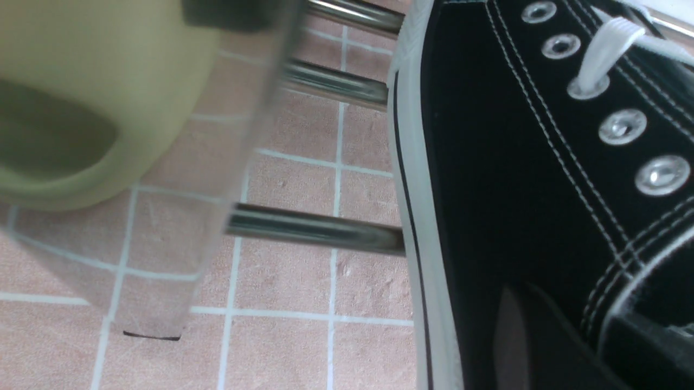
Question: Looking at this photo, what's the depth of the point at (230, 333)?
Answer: It's roughly 8.5 in from the lens.

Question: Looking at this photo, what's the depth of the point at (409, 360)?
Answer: It's roughly 9.6 in from the lens.

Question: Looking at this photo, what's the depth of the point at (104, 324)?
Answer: It's roughly 7.9 in from the lens.

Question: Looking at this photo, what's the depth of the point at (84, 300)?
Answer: It's roughly 7.9 in from the lens.

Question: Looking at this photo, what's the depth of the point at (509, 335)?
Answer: It's roughly 4.2 in from the lens.

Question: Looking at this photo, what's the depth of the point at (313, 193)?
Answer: It's roughly 9.9 in from the lens.

